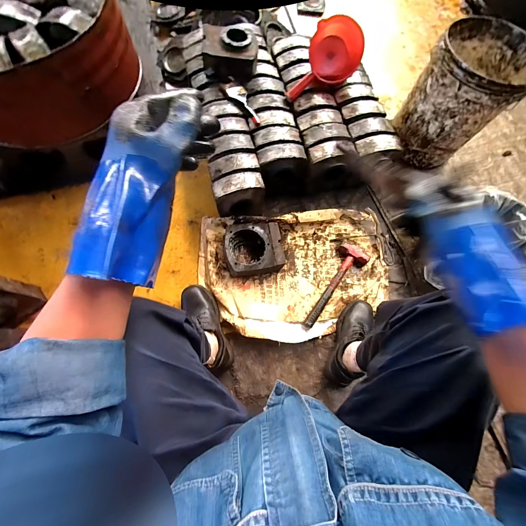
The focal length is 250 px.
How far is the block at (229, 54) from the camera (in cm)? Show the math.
Opposite edges: (225, 26), (225, 83)
Physical size ≈ 18.9 cm
Size in the image = 83 − 26 = 57 px
Depth = focal length × physical size / size in the image = 250 × 18.9 / 57 = 82.9 cm
